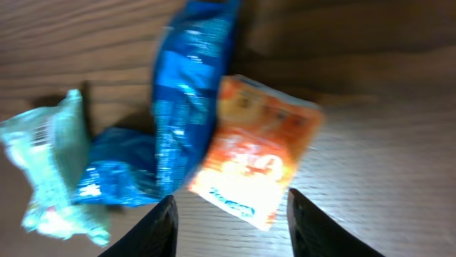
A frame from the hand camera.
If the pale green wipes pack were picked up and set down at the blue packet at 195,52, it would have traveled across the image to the right.
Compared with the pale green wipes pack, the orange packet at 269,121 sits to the right in the photo.
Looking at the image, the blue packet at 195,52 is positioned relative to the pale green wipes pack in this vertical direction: up.
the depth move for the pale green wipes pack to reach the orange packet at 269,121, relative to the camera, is closer
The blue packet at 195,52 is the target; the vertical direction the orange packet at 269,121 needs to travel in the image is up.
